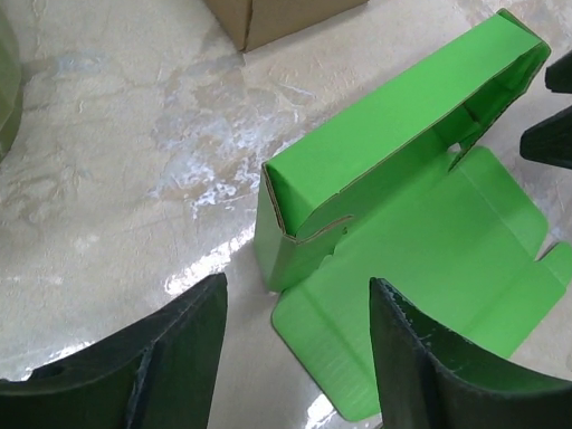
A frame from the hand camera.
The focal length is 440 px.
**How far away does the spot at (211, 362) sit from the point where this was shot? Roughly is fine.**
Approx. 125 mm

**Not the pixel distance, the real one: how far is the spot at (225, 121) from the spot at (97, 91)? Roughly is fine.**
Approx. 62 mm

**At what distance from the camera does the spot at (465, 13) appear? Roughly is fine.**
Approx. 277 mm

